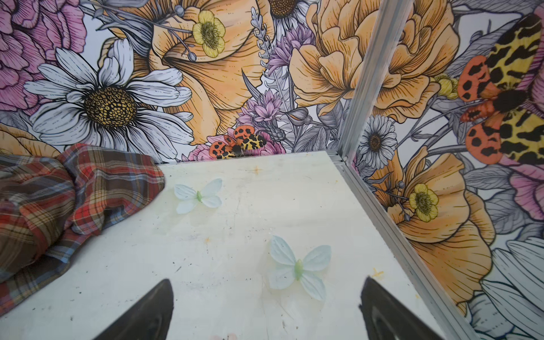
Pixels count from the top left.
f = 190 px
the plaid cloth at (65, 197) lateral offset from jaws = left by 0.344 m
the plaid cloth at (65, 197) distance from lens = 0.328 m
